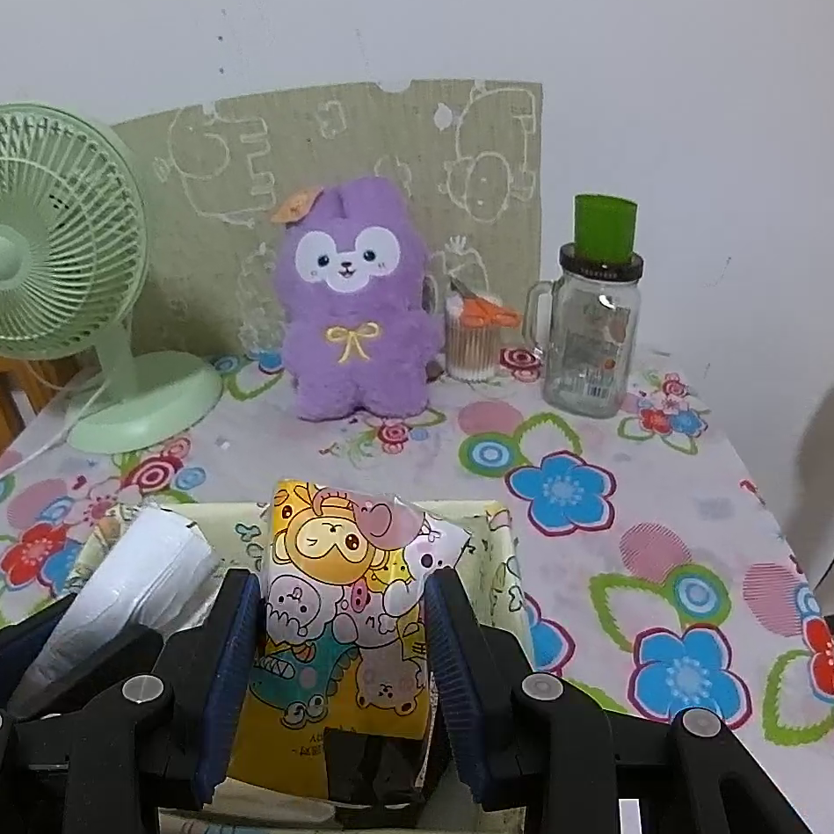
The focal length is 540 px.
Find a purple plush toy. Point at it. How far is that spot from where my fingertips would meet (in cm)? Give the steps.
Where the fingertips would meet: pixel (344, 597), depth ≈ 12.9 cm
Purple plush toy: pixel (351, 300), depth ≈ 43.2 cm
Forward = object depth − fingertip depth = 43.2 − 12.9 = 30.3 cm
Right of the fingertips ≈ 0.8 cm
Down from the fingertips ≈ -15.8 cm
Straight-line distance = √(forward² + right² + down²) = √(30.3² + 0.8² + (-15.8)²) = 34.2 cm
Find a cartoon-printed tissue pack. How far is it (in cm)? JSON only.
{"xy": [345, 612], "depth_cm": 11.5}
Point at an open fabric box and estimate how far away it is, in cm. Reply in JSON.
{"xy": [499, 550], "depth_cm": 21.2}
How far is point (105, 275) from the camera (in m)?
0.357
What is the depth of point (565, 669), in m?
0.258
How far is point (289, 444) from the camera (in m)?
0.453
